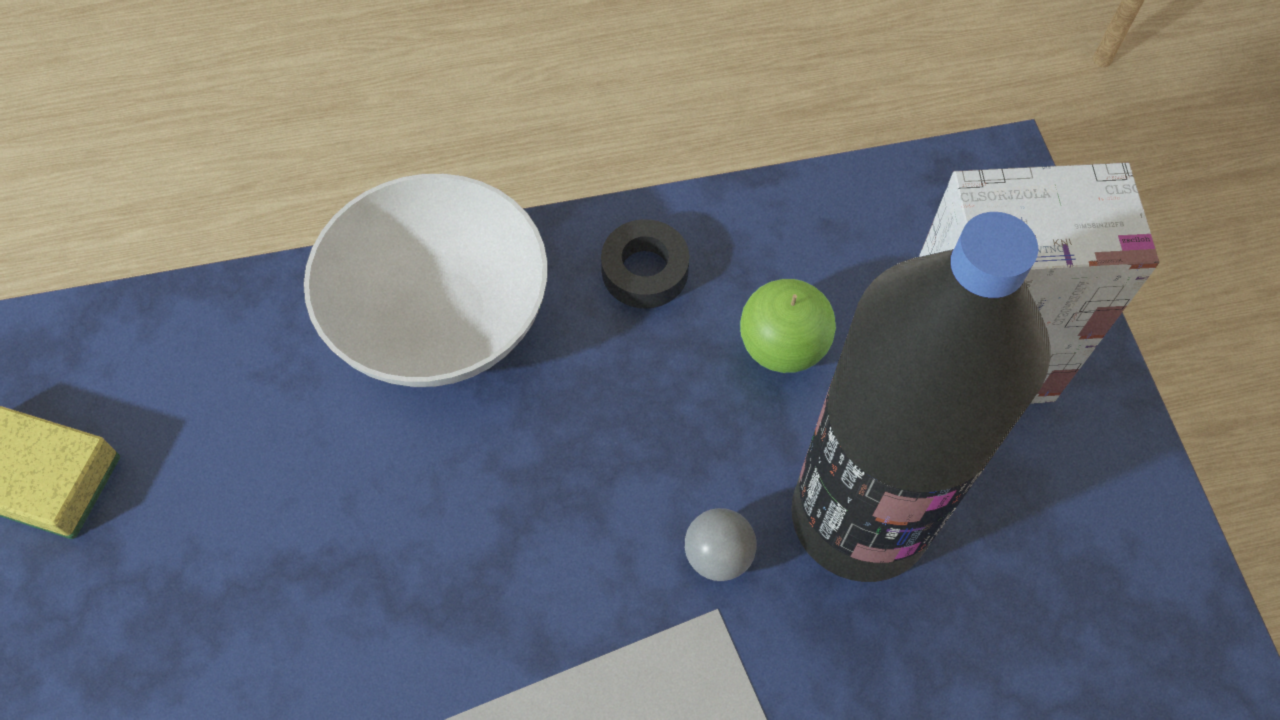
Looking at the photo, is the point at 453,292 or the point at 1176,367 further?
the point at 1176,367

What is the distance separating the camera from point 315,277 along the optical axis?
0.758 meters

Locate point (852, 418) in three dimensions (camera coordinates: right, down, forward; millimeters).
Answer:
(100, 28, 555)

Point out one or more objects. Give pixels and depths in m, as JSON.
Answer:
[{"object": "ball", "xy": [720, 544], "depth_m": 0.682}]

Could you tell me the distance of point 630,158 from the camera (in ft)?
5.509

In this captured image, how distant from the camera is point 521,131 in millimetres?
1700

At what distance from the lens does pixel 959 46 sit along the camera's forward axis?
177.5 cm

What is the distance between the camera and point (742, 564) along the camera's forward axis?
0.688 m

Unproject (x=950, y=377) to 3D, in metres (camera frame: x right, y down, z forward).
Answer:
(0.130, 0.007, 0.493)

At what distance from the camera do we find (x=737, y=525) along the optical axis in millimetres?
688

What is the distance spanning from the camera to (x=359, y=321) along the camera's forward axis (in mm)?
781

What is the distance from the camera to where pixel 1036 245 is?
457 mm

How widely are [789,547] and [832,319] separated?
0.479 ft

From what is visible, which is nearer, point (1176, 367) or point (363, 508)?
point (363, 508)

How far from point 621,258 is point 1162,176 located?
1167 mm

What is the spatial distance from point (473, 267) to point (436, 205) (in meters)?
0.049

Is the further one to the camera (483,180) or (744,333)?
(483,180)

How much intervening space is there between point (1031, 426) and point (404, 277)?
0.428 meters
